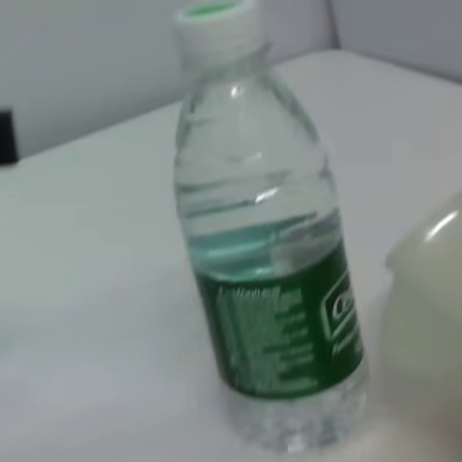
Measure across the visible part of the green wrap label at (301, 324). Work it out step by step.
True size ≈ 5.5 cm
Edges: (213, 343), (355, 314)
Size in pixels = √((355 − 213)² + (343 − 314)²) = 145 px
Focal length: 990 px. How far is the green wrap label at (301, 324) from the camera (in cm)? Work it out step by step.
Distance = focal length × true size ÷ size in pixels = 990 × 5.5 ÷ 145 = 37.6 cm
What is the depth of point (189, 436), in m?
0.425
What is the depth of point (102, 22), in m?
0.805
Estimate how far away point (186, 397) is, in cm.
45.1
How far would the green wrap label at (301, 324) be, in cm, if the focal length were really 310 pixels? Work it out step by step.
Distance = focal length × true size ÷ size in pixels = 310 × 5.5 ÷ 145 = 11.8 cm
